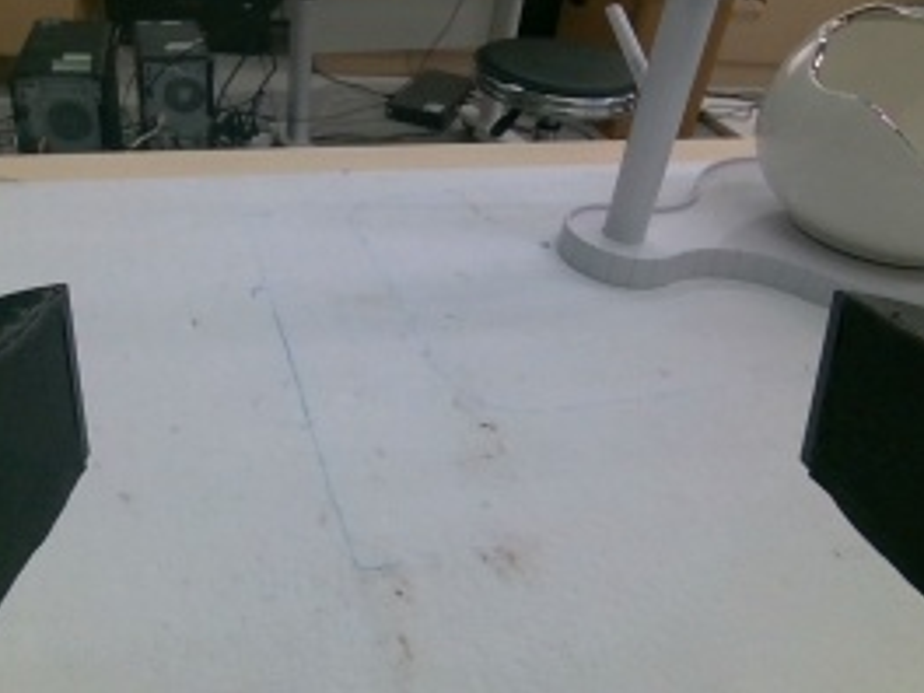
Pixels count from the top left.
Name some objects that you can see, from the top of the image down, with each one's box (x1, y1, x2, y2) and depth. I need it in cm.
black speaker: [10, 21, 122, 154], 147.0 cm
black speaker: [133, 21, 214, 150], 168.6 cm
black round stool: [476, 38, 637, 136], 129.5 cm

